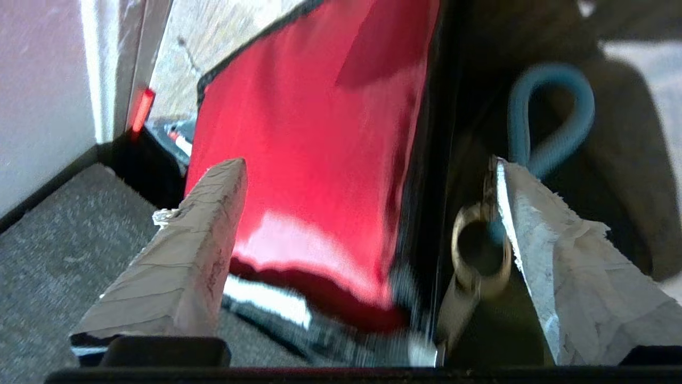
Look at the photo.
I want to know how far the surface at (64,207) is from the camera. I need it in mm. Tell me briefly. It's about 518 mm away.
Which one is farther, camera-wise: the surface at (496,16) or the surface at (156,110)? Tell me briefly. The surface at (156,110) is deeper.
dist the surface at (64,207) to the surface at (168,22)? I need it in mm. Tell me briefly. Straight line: 364 mm.
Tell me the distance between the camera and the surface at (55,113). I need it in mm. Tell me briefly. The camera is 369 mm from the surface at (55,113).
